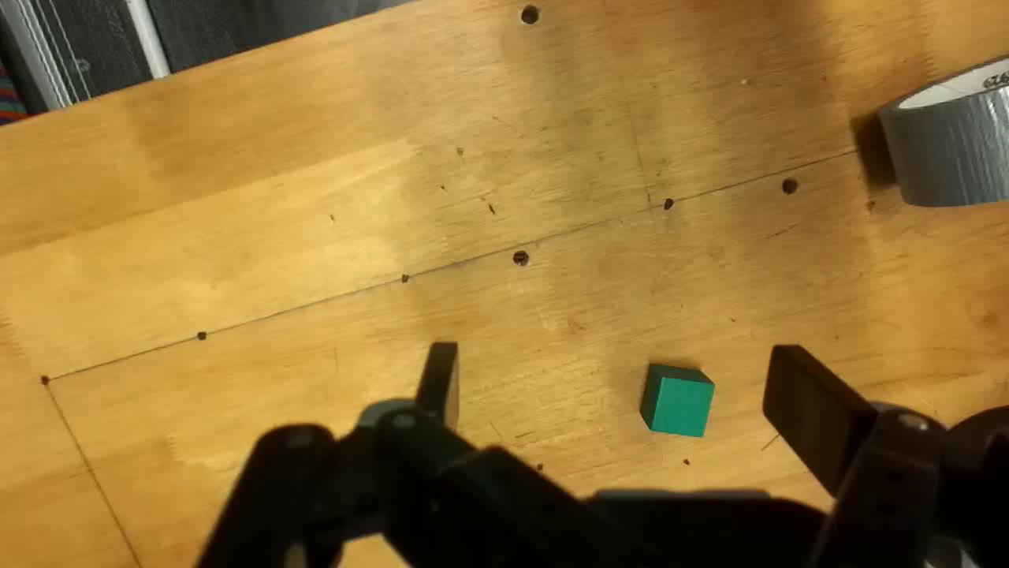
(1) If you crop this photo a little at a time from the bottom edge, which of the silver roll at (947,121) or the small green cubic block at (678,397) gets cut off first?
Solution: the small green cubic block
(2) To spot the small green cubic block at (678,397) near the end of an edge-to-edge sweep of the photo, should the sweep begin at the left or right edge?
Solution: left
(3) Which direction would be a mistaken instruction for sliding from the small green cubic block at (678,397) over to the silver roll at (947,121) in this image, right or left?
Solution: left
